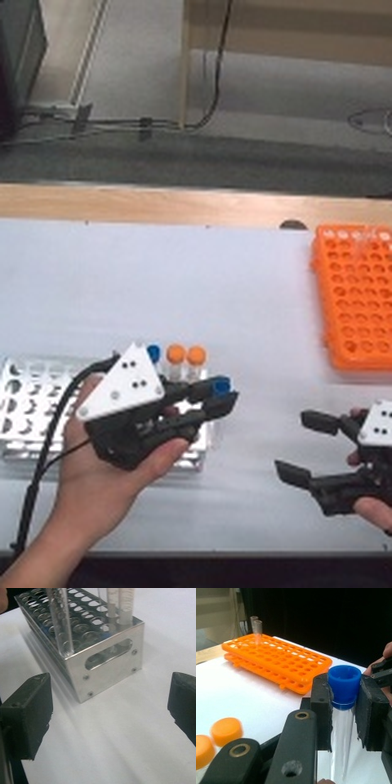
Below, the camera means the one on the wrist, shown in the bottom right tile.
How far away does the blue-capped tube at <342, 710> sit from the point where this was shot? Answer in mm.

101 millimeters

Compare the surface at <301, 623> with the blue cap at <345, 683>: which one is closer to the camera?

the blue cap at <345, 683>

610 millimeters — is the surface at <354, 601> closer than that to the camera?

no

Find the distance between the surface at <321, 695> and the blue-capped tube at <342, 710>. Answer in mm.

24 millimeters

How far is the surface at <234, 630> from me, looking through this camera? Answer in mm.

1845 millimeters

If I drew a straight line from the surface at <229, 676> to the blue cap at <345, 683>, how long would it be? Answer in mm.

374 millimeters

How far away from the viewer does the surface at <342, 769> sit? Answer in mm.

114 millimeters

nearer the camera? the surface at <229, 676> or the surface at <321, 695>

the surface at <321, 695>

